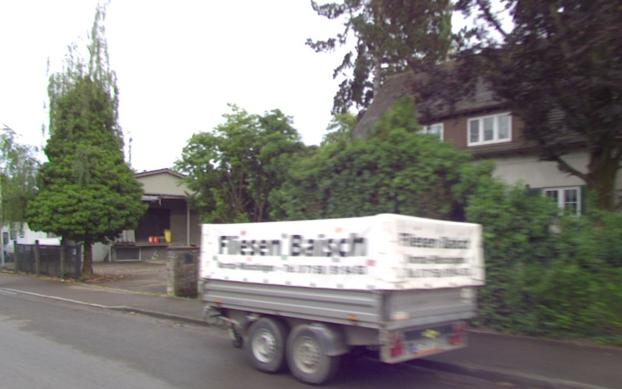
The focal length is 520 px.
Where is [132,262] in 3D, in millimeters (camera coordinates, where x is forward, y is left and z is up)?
(38496, 12974, -4851)

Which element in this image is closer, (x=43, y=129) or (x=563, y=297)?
(x=563, y=297)

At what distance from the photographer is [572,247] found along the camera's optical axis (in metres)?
7.43

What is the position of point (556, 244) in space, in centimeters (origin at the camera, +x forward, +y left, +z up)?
(793, -387, -77)

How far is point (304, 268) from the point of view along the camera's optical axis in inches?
224

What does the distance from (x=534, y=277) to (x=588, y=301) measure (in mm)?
809

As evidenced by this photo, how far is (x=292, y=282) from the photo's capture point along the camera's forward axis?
5751 mm

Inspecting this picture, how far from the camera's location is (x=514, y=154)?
1741 cm

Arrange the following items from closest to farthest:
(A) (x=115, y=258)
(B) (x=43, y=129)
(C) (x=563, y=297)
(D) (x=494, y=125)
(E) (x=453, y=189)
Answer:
(C) (x=563, y=297) < (E) (x=453, y=189) < (D) (x=494, y=125) < (B) (x=43, y=129) < (A) (x=115, y=258)

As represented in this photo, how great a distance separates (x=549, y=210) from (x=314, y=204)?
4707 millimetres

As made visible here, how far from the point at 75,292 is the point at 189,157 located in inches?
237

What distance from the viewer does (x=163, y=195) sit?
4055cm

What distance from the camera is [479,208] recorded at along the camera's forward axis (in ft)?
27.1

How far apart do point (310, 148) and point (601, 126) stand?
7.29 m

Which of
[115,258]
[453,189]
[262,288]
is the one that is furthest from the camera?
[115,258]

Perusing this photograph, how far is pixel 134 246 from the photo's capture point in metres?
37.8

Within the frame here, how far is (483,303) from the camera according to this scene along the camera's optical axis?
5876 millimetres

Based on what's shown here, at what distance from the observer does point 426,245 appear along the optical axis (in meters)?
5.22

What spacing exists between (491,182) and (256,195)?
7562 mm

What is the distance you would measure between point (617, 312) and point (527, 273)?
131 cm

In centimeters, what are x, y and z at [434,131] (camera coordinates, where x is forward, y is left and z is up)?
(966, -231, 114)

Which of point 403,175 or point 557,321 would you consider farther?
point 403,175

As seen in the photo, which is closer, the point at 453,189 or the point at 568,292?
the point at 568,292
